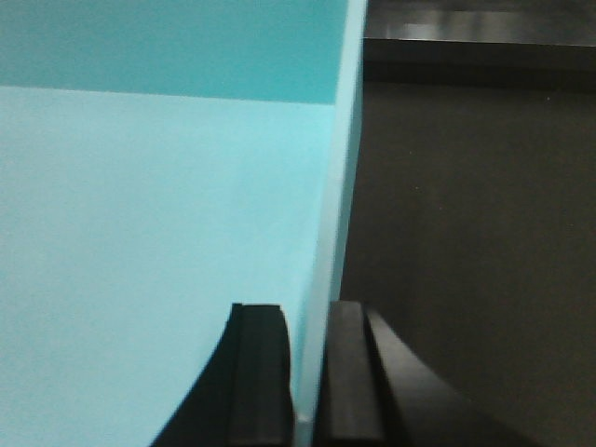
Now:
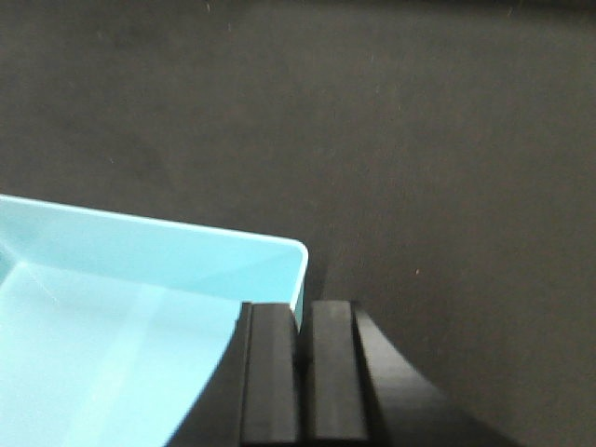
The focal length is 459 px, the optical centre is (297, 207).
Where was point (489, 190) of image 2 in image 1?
[535, 303]
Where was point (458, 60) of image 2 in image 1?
[501, 153]
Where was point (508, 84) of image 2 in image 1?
[552, 181]
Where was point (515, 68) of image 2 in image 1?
[558, 163]
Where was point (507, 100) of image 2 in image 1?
[550, 200]
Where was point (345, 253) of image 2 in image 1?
hidden
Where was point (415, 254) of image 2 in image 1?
[465, 373]
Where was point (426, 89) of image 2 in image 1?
[470, 186]
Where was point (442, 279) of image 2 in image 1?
[492, 402]
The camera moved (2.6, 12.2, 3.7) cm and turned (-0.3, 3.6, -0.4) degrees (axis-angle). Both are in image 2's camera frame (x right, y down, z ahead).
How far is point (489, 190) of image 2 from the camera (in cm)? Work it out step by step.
In image 1: (535, 303)
Lens distortion: small
With the camera's turn undone = (535, 303) rotated by (0.3, -3.6, 0.4) degrees = (499, 299)
Disparity in y = 299 - 190 = 109 px
Pixels from centre = 299 - 207 = 92 px
Depth = (focal length * move down - pixels from centre * move ahead) / disparity = (459 * 12.2 - 92 * 3.7) / 109 = (5599.8 - 340.4) / 109 = 5259.4 / 109 = 48.3 cm
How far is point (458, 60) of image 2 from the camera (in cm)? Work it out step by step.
In image 1: (501, 153)
Lens distortion: small
With the camera's turn undone = (501, 153) rotated by (0.3, -3.6, 0.4) degrees = (468, 153)
Disparity in y = 153 - 60 = 93 px
Pixels from centre = 153 - 207 = -54 px
Depth = (focal length * move down - pixels from centre * move ahead) / disparity = (459 * 12.2 - (-54) * 3.7) / 93 = (5599.8 - (-199.8)) / 93 = 5799.6 / 93 = 62.4 cm
